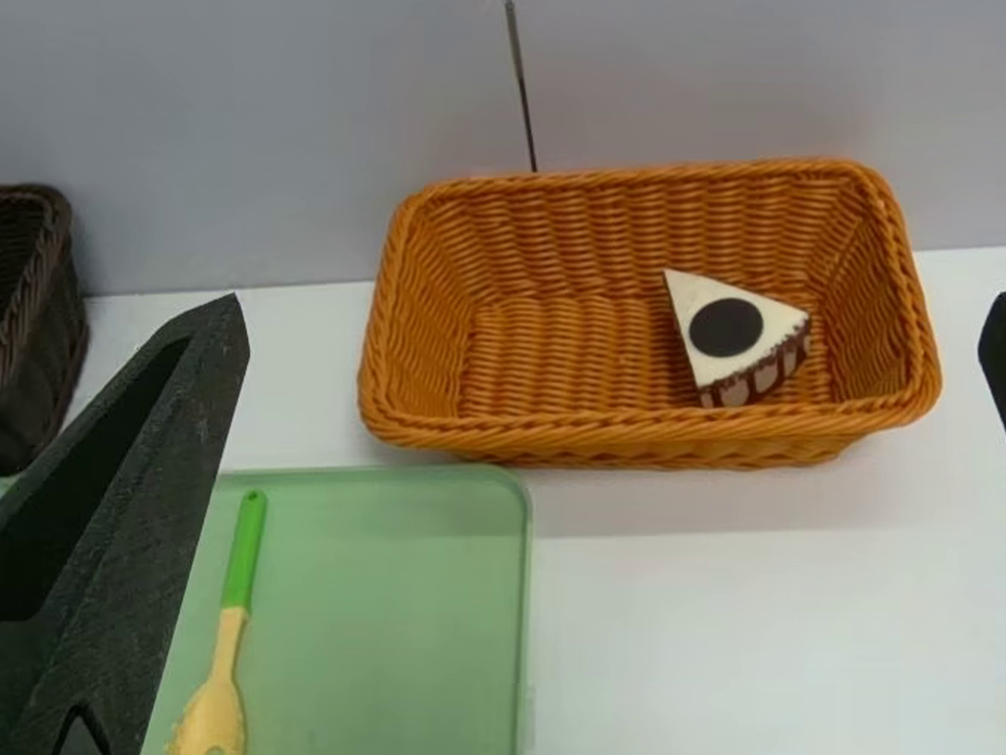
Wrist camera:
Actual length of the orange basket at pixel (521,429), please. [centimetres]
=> about 30.0 centimetres
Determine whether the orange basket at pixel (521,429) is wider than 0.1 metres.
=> yep
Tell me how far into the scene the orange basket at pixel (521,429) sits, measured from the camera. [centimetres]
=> about 48.3 centimetres
